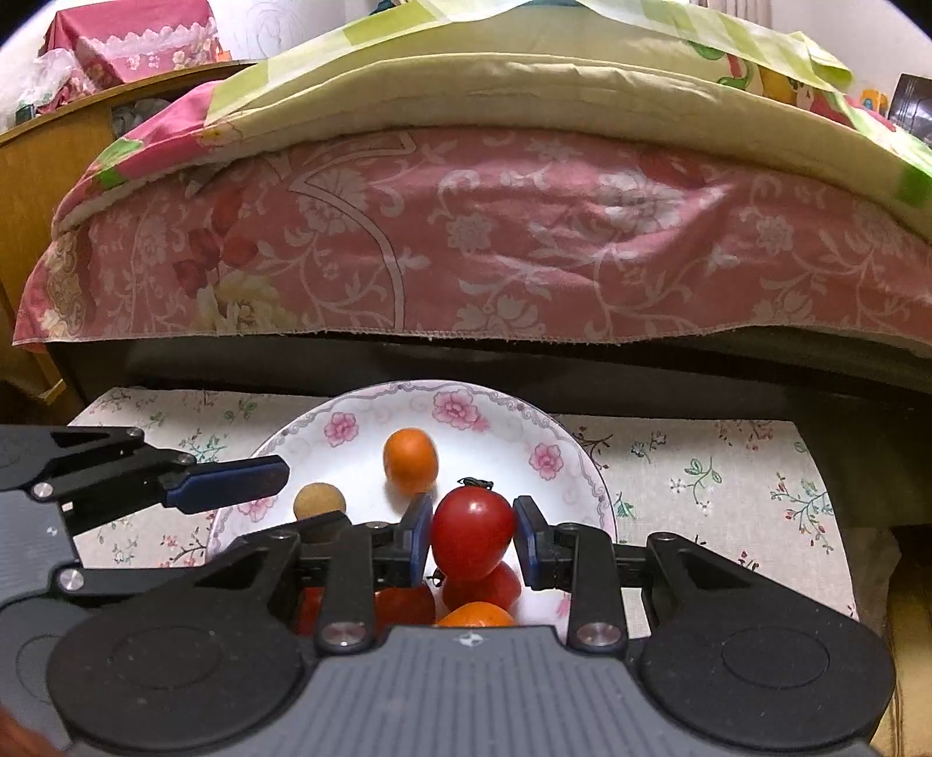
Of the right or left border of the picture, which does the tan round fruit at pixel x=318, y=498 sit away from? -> right
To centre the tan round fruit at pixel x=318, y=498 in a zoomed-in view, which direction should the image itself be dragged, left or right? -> right
